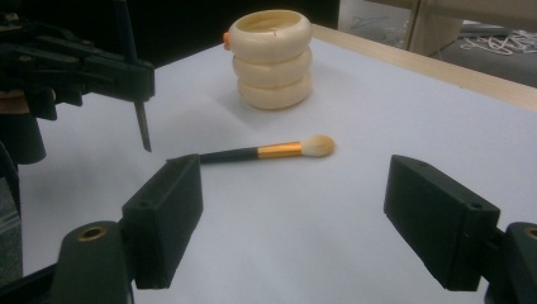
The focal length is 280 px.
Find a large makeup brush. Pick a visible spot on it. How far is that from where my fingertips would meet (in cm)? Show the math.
Where the fingertips would meet: at (289, 168), depth ≈ 11.2 cm
Large makeup brush: at (315, 147), depth ≈ 28.3 cm
Ahead = object depth - fingertip depth = 28.3 - 11.2 = 17.1 cm
Right of the fingertips ≈ 4.0 cm
Down from the fingertips ≈ -1.1 cm
Distance = sqrt(ahead^2 + right^2 + down^2) = sqrt(17.1^2 + 4.0^2 + (-1.1)^2) = 17.6 cm
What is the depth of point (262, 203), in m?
0.255
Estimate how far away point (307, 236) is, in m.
0.226
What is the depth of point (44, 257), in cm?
23.8
